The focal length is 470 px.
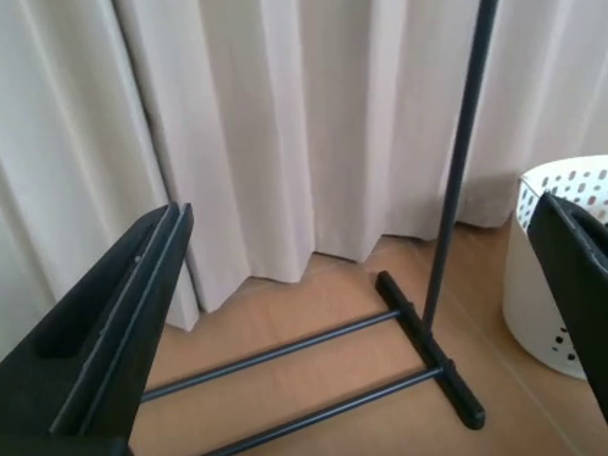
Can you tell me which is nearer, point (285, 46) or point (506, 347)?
point (285, 46)

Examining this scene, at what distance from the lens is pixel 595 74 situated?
3.454 feet

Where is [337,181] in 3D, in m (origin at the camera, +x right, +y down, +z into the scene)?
(0.072, -0.100, 1.018)

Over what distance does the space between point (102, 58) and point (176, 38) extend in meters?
0.111

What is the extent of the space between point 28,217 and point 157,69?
12.24 inches

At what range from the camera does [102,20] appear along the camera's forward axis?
0.638 metres

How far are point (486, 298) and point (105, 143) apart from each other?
0.870 metres

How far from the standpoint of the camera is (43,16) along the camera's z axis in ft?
2.149

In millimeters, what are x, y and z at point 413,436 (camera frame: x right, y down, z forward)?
(201, 384, 851)

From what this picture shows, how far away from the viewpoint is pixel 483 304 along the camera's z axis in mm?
1082

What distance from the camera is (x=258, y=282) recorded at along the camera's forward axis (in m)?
1.165

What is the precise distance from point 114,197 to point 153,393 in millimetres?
389

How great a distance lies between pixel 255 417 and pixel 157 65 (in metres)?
0.644

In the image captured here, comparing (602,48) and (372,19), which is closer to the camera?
(372,19)

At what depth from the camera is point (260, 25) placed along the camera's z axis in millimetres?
724

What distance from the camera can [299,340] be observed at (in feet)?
3.349

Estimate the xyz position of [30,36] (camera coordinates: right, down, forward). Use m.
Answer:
(-0.380, -0.266, 0.672)

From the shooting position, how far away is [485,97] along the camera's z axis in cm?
101.5

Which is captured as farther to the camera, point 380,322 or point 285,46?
point 380,322

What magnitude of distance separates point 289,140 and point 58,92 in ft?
1.254

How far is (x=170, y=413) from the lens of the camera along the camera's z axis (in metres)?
0.912
